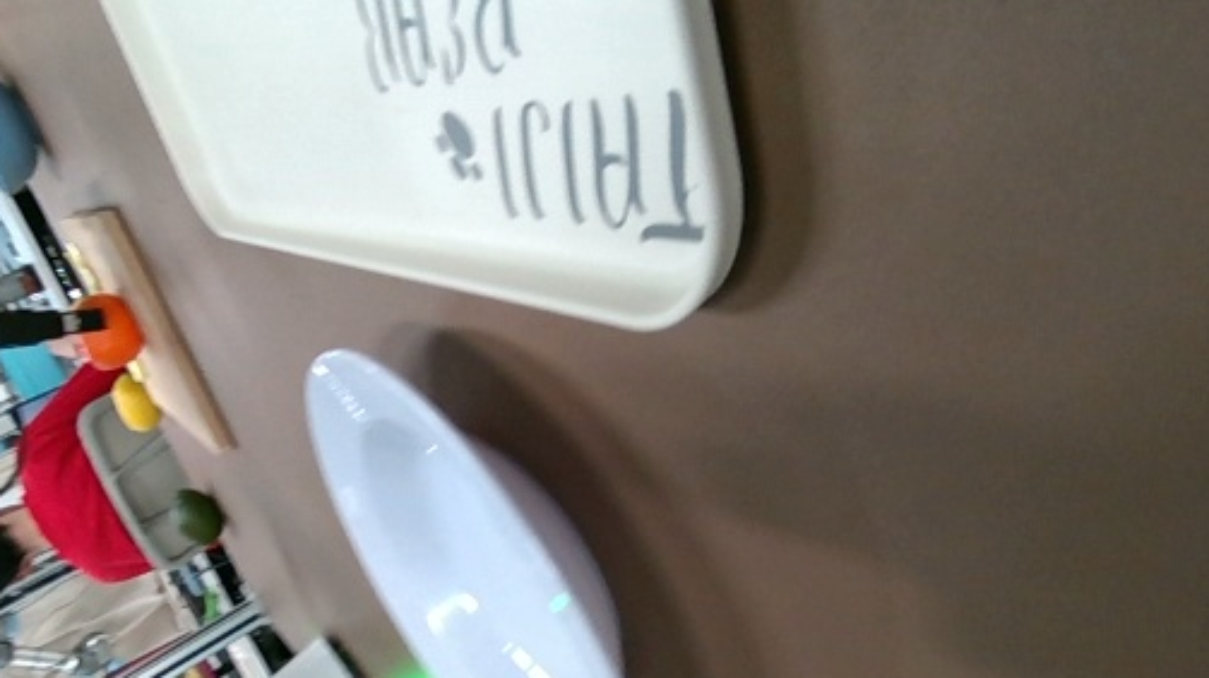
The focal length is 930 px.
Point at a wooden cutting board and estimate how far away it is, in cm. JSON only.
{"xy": [99, 244], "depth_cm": 86.2}
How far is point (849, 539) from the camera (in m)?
0.20
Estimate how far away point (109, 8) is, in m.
0.43
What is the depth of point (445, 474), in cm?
37.6
